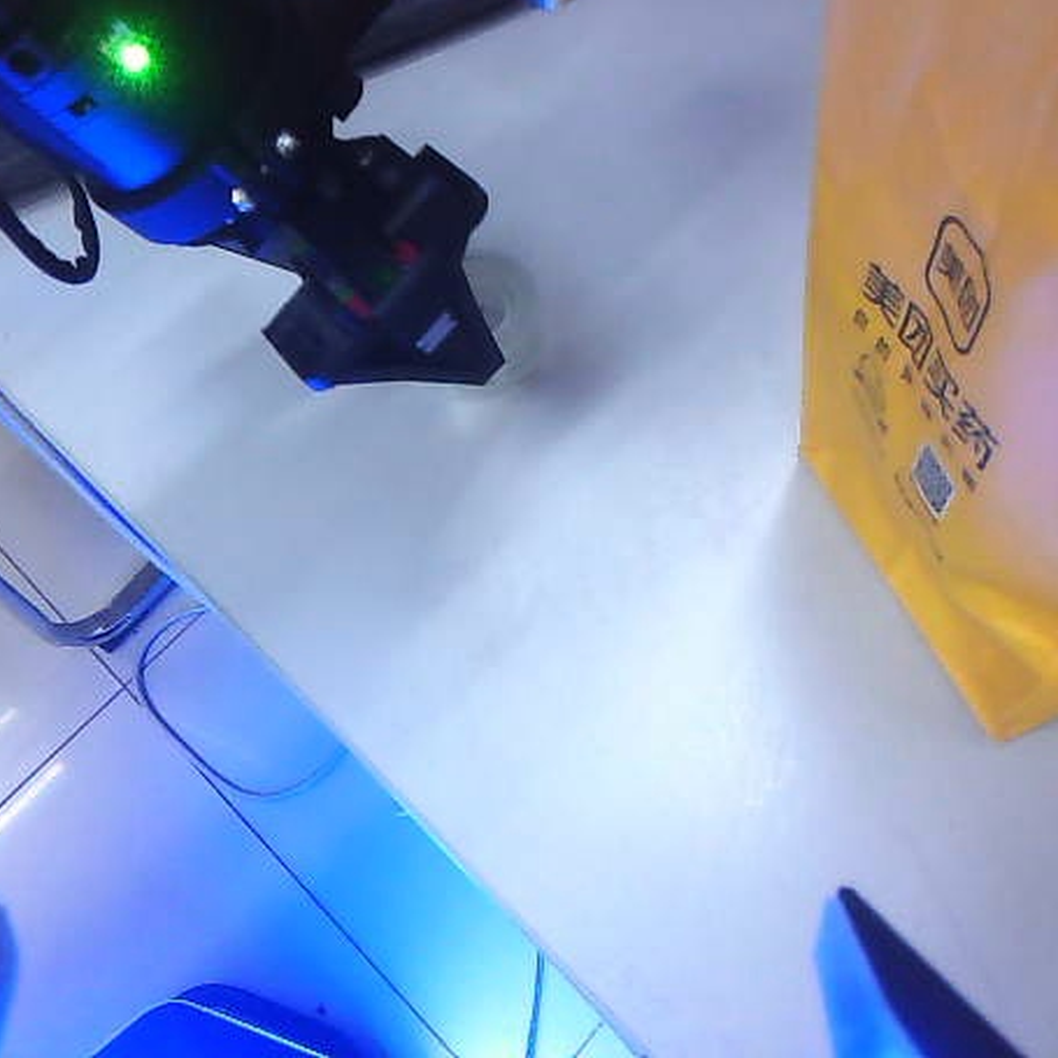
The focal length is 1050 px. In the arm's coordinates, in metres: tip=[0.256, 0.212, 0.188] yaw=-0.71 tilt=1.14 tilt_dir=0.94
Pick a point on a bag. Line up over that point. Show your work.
Bag: pixel (1026, 294)
Spot straight below the gripper: below the picture
Gap right in the picture ≈ 0.080 m
Gap up in the picture ≈ 0.094 m
Picture right, in the arm's axes = (cos(yaw), sin(yaw)) = (cos(-0.71), sin(-0.71)) = (0.758, -0.652)
Picture up, in the arm's axes = (-sin(yaw), cos(yaw)) = (0.652, 0.758)
Move = gap right * picture right + gap up * picture up = 0.080 * (0.758, -0.652) + 0.094 * (0.652, 0.758) = (0.122, 0.019) m
New position = tip + move = (0.256, 0.212) + (0.122, 0.019) = (0.378, 0.231) m
Length of the move = sqrt(0.122^2 + 0.019^2) = 0.123 m
Already lined up (within 0.02 m)? 0.123 >= 0.02, so no
